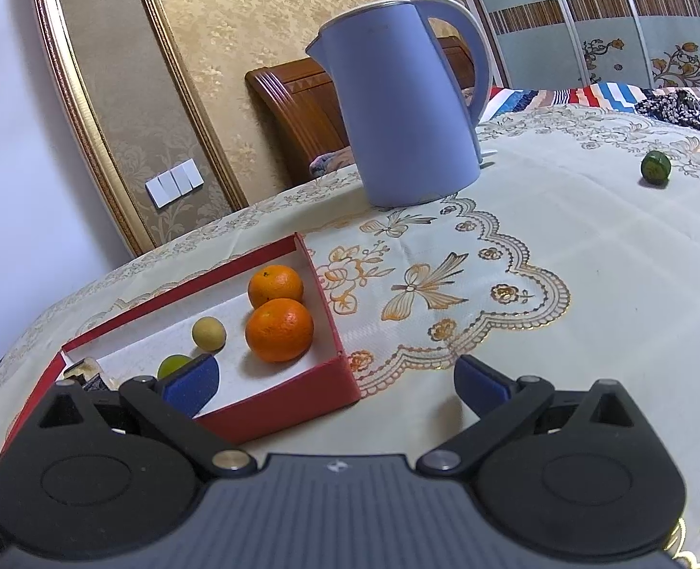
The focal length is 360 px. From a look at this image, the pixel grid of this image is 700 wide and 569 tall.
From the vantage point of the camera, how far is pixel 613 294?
0.167 meters

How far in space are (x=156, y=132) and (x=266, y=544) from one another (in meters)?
1.139

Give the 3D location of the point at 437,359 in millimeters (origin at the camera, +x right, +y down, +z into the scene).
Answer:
(47, 40, 186)

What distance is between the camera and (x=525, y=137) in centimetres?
46.1

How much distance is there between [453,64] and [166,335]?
2287 mm

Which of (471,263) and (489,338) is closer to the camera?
(489,338)

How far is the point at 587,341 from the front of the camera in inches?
5.98

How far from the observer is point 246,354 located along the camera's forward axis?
9.76 inches

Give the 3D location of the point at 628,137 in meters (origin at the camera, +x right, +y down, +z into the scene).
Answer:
(0.376, -0.190, 0.340)

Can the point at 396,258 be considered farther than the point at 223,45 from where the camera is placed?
No

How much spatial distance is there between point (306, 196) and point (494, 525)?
1.882 ft

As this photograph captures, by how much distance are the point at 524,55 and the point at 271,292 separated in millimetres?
3534

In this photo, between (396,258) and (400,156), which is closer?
(396,258)

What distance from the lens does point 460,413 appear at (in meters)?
0.152

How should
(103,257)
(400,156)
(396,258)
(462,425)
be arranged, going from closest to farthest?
(462,425) → (396,258) → (400,156) → (103,257)

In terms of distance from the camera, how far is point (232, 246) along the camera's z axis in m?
0.483

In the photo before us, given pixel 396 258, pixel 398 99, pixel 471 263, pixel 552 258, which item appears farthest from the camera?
pixel 398 99

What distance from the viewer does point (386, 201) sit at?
1.322 ft

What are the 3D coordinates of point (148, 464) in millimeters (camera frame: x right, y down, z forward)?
(-35, 32, 50)

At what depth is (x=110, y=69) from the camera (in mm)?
746

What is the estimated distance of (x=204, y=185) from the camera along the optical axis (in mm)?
1035

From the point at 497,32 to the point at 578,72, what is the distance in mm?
850

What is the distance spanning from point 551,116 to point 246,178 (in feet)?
3.206
